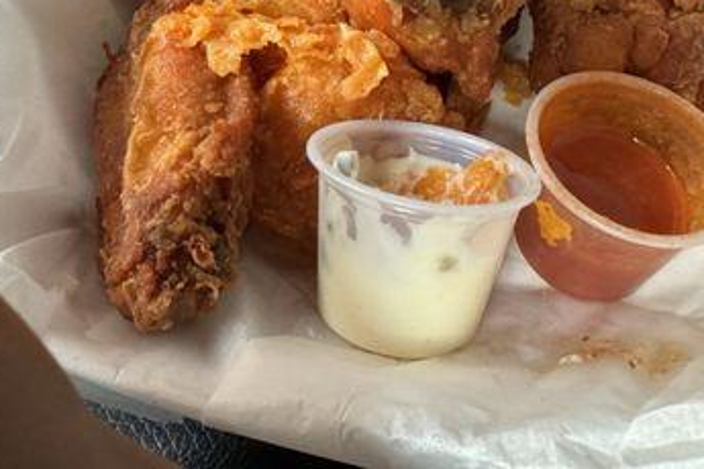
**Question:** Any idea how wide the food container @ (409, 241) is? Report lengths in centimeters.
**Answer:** about 5.0 centimeters

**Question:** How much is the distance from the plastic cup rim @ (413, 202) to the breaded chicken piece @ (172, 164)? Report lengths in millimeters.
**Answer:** about 51 millimeters

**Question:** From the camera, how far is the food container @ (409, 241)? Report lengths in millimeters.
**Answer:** about 359 millimeters

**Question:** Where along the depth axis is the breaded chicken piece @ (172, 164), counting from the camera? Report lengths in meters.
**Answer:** about 0.363 meters

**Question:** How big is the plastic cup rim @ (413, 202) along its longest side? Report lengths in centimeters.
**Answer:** about 4.8 centimeters

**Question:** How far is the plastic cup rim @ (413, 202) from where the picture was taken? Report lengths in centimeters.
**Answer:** about 35.4 centimeters

